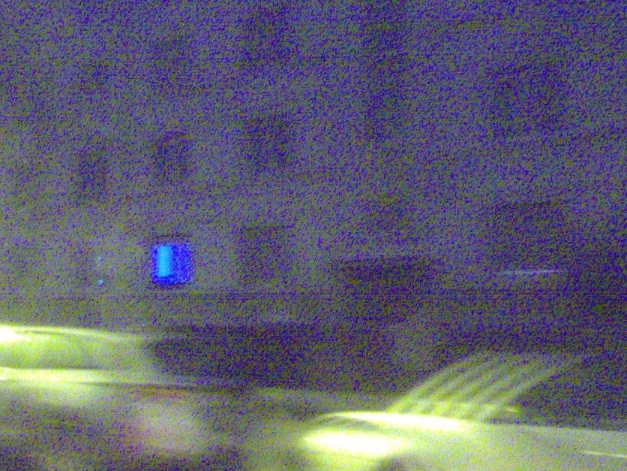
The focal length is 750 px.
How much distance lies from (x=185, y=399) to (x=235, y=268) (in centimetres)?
1570

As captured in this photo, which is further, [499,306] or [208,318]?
[208,318]

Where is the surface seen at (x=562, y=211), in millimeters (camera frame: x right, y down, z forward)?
(5189, -453, 17640)

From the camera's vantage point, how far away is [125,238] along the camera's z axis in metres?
23.7

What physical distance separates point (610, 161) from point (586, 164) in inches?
17.7

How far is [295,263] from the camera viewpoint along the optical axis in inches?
809

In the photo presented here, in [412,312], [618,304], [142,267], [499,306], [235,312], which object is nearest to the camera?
[618,304]

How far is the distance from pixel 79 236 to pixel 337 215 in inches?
385

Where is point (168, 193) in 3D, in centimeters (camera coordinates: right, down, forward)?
(-498, -144, 2554)

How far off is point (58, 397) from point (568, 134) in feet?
46.8

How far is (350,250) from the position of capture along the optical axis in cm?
2002

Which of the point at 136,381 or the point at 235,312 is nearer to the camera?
the point at 136,381

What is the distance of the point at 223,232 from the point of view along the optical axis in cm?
2187

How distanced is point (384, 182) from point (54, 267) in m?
12.3

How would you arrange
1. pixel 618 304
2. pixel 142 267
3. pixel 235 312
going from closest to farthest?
pixel 618 304, pixel 235 312, pixel 142 267

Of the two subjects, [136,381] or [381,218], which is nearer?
[136,381]

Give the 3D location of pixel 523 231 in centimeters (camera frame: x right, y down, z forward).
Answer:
(453, -3, 1802)

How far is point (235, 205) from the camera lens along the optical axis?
71.3 ft

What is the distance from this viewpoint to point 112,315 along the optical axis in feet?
78.0

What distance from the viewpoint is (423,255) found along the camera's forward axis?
18987 mm

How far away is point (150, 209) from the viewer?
23.4m

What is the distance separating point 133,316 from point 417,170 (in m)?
9.90

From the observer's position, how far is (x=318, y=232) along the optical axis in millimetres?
20350
